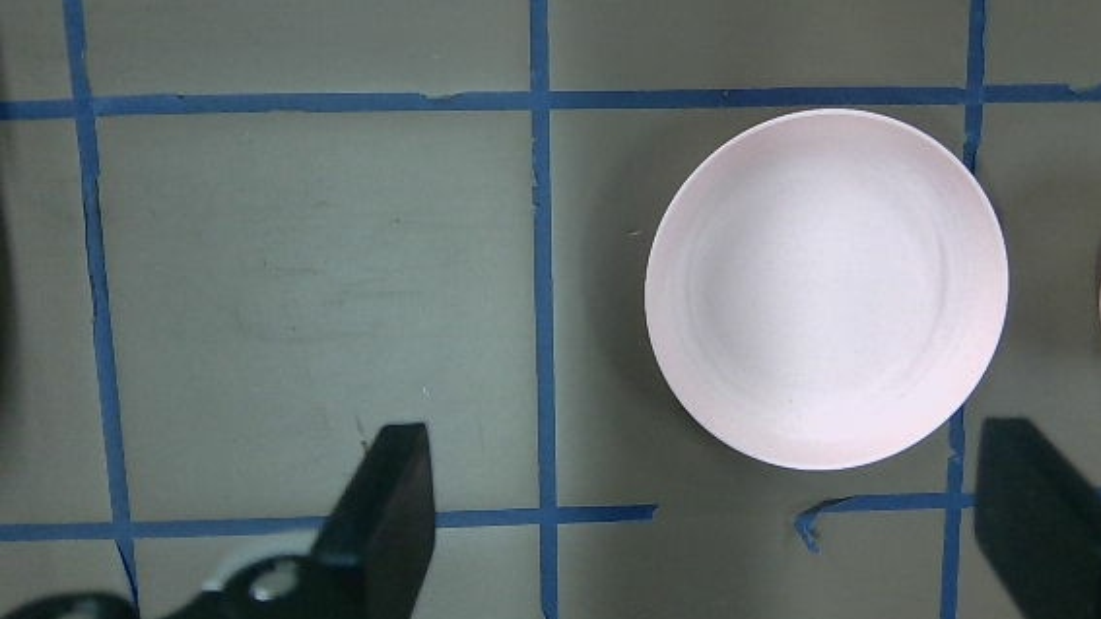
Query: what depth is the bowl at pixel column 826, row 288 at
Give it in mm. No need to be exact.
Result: 506 mm
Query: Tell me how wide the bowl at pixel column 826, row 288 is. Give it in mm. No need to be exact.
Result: 196 mm
